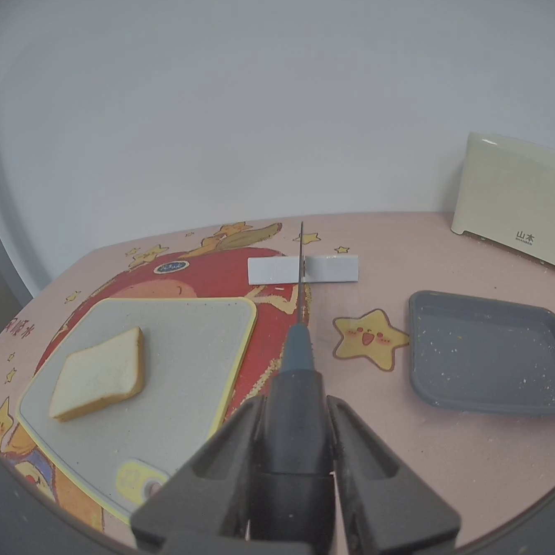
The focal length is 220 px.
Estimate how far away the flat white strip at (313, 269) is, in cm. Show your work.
Physical span ≈ 11.1 cm
Opposite edges: (247, 271), (358, 268)
Apparent span = √((358 - 247)² + (271 - 268)²) = 111 px
Distance = focal length · physical span / apparent span = 220 · 11.1 / 111 = 22.0 cm
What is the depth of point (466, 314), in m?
0.152
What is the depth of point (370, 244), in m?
0.274
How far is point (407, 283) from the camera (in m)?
0.201
